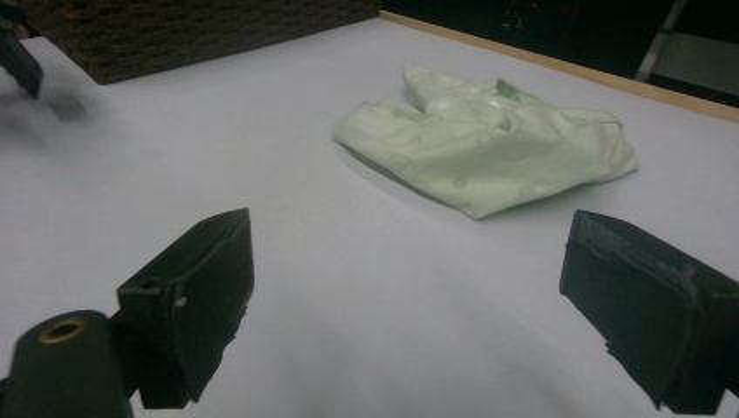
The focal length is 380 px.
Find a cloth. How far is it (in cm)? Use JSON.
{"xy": [490, 150], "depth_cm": 21.4}
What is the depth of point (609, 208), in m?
0.24
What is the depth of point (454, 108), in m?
0.26
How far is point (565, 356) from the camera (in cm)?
16.5
